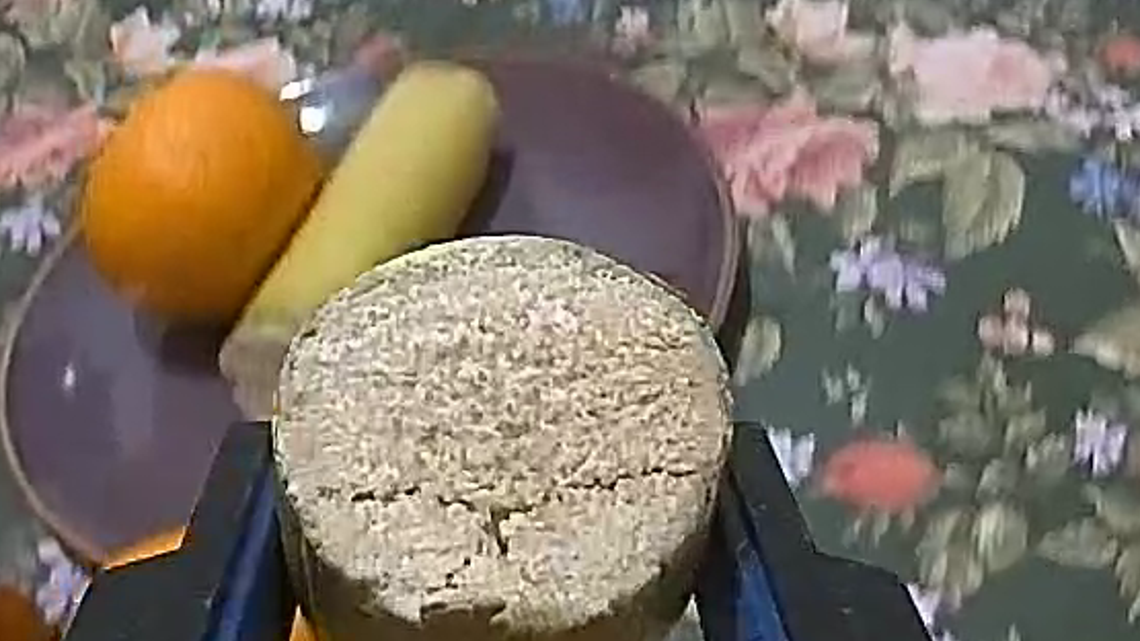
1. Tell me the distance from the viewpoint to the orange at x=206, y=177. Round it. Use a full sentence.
Measured from the camera, the orange at x=206, y=177 is 31cm away.
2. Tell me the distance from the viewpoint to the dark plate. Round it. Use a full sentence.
Measured from the camera, the dark plate is 32cm away.
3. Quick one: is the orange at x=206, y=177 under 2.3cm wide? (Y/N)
N
